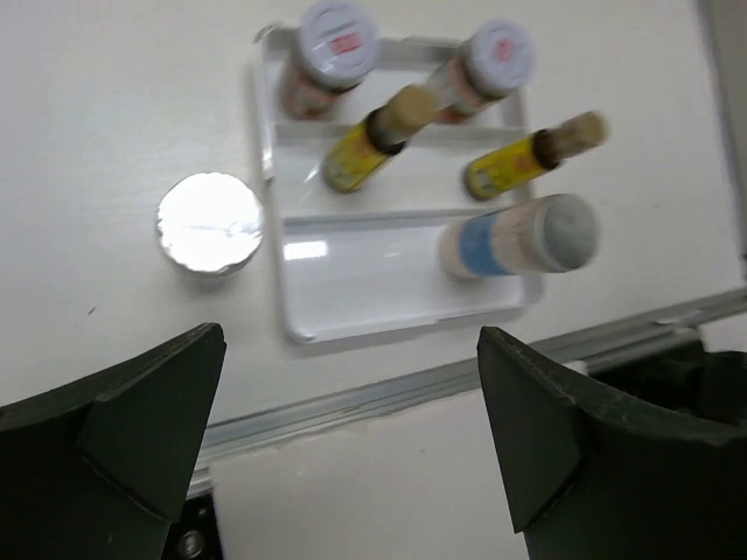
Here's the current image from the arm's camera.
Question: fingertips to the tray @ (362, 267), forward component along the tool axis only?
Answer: 0.206 meters.

